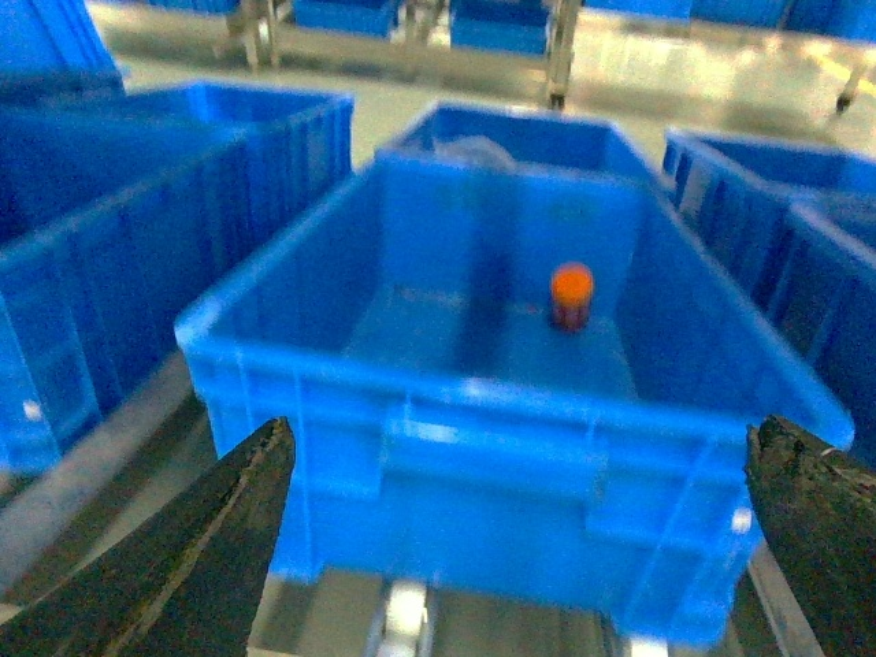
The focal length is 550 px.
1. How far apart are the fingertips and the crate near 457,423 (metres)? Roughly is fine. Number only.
0.15
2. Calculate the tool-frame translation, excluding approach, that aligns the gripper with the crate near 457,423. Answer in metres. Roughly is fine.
0.01 left, then 0.09 down
